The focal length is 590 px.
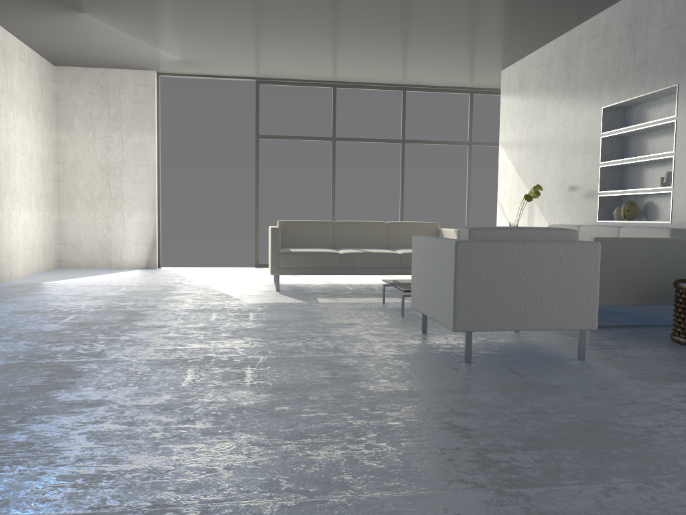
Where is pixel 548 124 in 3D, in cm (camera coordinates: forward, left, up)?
(608, -210, 136)

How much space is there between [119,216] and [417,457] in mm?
6646

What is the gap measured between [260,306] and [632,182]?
10.8 ft

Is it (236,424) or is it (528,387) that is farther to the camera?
(528,387)

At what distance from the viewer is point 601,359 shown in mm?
2990

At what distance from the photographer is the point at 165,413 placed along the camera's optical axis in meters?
2.09

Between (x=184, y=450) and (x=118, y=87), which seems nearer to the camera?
(x=184, y=450)

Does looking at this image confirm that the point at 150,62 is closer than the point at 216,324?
No

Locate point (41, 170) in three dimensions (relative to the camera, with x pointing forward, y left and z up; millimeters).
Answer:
(6893, 3494, 1007)

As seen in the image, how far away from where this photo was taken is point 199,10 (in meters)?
5.25

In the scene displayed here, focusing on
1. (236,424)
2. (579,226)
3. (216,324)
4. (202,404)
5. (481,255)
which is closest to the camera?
(236,424)

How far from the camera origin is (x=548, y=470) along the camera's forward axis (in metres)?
1.66

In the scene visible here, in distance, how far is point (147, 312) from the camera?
425 cm

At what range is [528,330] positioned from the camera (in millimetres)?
2901

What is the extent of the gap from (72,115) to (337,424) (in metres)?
6.74

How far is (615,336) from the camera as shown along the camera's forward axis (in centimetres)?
360

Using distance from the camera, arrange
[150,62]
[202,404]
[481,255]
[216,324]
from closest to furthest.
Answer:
1. [202,404]
2. [481,255]
3. [216,324]
4. [150,62]

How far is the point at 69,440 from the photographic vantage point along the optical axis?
1.83m

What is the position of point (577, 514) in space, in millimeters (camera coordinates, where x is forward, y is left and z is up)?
(1415, -558, -612)

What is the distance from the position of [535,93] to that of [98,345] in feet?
16.9

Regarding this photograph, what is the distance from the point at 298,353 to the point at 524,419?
1.28m

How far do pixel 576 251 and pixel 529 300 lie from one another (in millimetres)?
335

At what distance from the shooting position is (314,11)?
5244 mm
